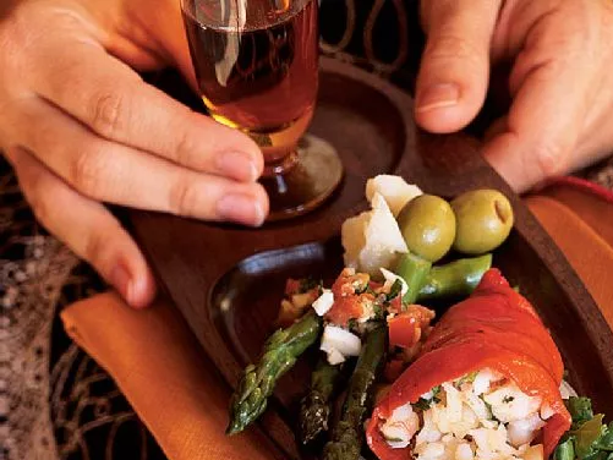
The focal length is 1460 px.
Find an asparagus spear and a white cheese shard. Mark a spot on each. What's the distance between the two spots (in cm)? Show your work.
Asparagus spear: pixel (271, 370), depth ≈ 51.0 cm
White cheese shard: pixel (372, 239), depth ≈ 54.4 cm
Offset across the image ≈ 5.7 cm
Depth offset = 54.4 - 51.0 = 3.4 cm
Straight-line distance = sqrt(offset across the image^2 + depth offset^2) = sqrt(5.7^2 + 3.4^2) = 6.6 cm
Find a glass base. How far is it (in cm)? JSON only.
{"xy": [302, 179], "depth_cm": 62.0}
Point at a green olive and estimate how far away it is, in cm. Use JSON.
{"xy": [427, 226], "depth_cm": 55.1}
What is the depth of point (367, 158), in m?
0.638
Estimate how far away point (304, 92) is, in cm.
57.7
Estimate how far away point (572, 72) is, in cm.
64.0
